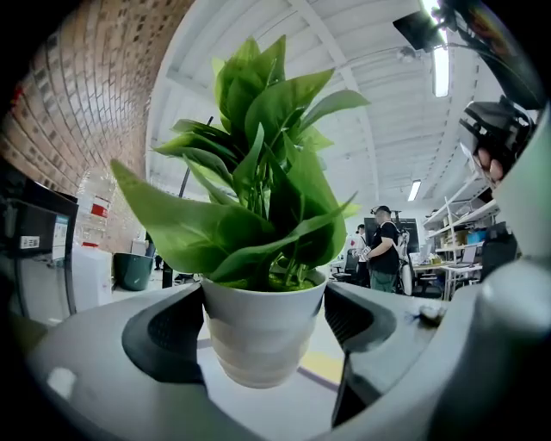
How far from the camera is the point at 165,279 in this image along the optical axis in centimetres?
39.0

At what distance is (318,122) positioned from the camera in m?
1.74
